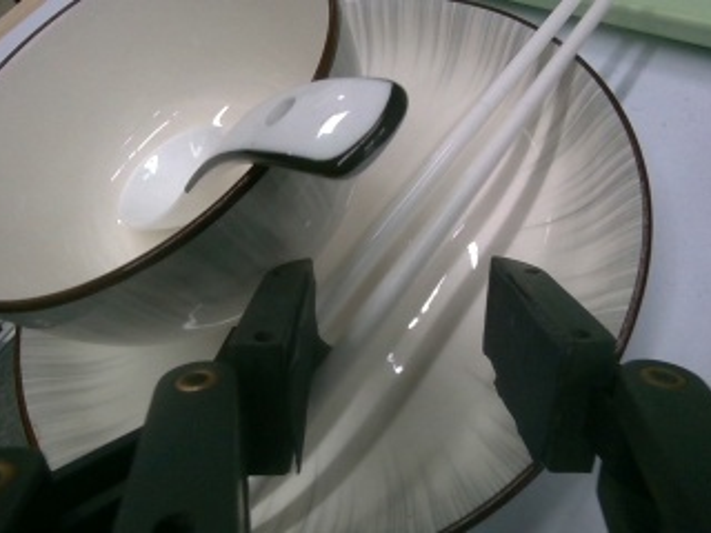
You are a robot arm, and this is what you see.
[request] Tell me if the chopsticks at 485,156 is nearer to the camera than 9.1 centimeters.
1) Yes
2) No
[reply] 2)
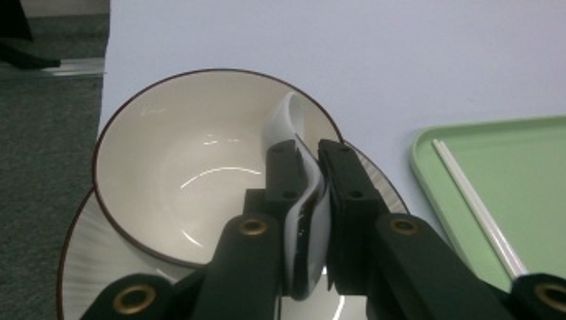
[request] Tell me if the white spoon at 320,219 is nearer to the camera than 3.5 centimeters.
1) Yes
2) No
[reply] 2)
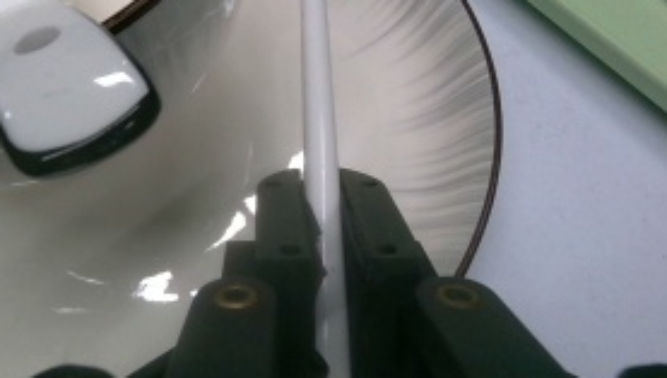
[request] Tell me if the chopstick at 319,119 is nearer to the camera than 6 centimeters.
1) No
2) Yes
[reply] 1)
